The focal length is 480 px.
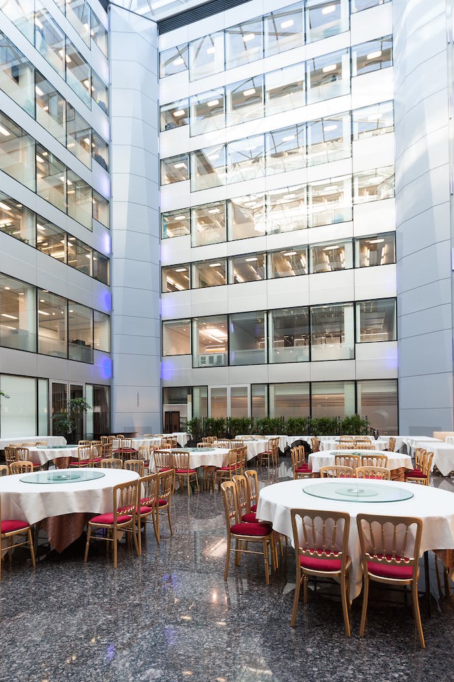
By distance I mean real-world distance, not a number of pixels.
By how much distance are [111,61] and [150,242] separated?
879cm

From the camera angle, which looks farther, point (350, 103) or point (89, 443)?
point (350, 103)

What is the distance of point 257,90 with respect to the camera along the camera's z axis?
883 inches

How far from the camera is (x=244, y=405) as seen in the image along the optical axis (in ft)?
70.2

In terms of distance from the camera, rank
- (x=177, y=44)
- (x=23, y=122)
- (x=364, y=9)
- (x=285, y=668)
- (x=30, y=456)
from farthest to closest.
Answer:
(x=177, y=44), (x=364, y=9), (x=23, y=122), (x=30, y=456), (x=285, y=668)

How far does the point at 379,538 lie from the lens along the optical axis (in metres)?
4.19

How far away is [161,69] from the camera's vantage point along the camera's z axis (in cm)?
2449

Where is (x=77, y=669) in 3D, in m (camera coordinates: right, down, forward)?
(-1.07, 2.35, 3.44)

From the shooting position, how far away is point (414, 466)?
512 inches

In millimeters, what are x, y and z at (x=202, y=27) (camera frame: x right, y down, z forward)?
(-1165, -15196, 23559)

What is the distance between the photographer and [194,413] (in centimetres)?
2245

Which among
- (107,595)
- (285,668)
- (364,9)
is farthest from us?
(364,9)

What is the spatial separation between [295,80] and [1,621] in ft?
75.2

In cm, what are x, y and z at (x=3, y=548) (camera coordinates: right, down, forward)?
(-278, 257, 598)

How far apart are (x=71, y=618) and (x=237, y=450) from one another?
275 inches

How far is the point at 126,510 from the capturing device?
20.0 ft

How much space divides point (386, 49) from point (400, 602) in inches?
859

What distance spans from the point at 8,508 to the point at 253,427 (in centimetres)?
1442

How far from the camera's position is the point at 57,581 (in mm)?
5294

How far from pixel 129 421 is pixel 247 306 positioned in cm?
741

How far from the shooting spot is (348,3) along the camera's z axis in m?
20.7

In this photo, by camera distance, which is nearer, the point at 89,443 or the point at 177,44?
the point at 89,443
